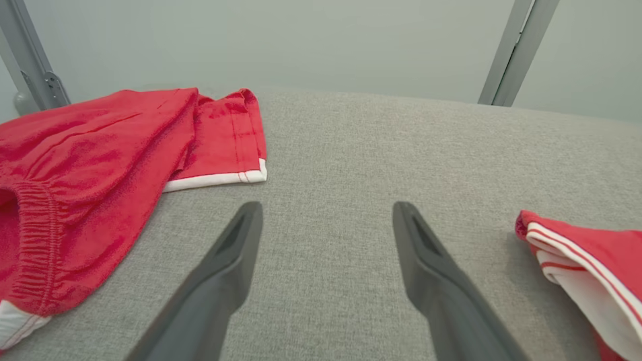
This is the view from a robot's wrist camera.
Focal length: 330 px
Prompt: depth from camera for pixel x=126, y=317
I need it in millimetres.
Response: ~169 millimetres

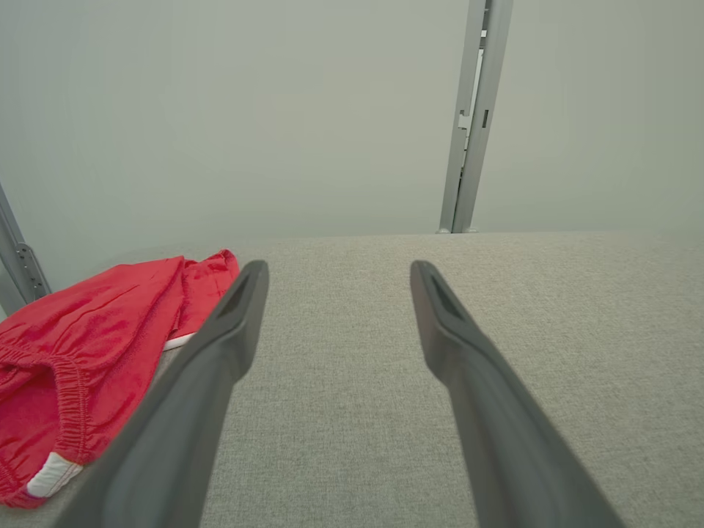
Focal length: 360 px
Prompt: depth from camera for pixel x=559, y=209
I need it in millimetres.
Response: ~845 millimetres

